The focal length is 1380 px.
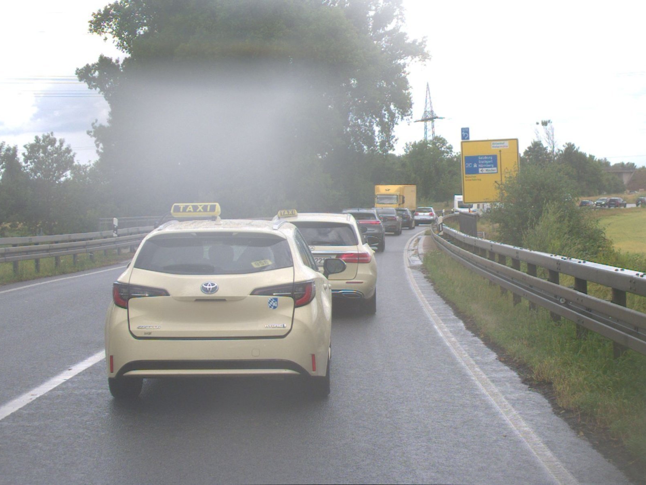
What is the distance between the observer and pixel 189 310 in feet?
33.4

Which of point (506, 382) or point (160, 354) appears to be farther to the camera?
point (506, 382)

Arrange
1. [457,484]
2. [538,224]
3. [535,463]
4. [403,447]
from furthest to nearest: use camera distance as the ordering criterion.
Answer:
[538,224], [403,447], [535,463], [457,484]

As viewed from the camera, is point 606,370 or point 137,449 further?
point 606,370

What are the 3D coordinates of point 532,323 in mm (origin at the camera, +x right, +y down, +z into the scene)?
(2547, 972, 16801)

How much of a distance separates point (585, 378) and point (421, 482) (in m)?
3.95

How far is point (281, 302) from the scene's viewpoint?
1008cm

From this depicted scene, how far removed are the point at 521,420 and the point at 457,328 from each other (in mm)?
7805

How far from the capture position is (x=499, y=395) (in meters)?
11.5

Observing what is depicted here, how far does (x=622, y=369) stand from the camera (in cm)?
1179

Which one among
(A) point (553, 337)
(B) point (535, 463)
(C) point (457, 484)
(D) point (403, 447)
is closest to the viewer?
(C) point (457, 484)

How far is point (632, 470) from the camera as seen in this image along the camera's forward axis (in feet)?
26.9

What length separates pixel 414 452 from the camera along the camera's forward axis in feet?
29.3

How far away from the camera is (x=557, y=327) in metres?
16.0

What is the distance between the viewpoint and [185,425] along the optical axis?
396 inches

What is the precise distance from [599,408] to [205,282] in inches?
118

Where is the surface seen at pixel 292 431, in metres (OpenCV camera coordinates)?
(-0.23, 1.37, 10.13)

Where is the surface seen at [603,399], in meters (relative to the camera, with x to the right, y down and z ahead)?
(2.15, 1.19, 10.56)

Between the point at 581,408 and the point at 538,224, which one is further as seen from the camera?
the point at 538,224

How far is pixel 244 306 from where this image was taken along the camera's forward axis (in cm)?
1015

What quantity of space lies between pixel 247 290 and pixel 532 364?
4.10m

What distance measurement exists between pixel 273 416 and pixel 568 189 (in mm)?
28942

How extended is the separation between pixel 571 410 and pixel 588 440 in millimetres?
1117
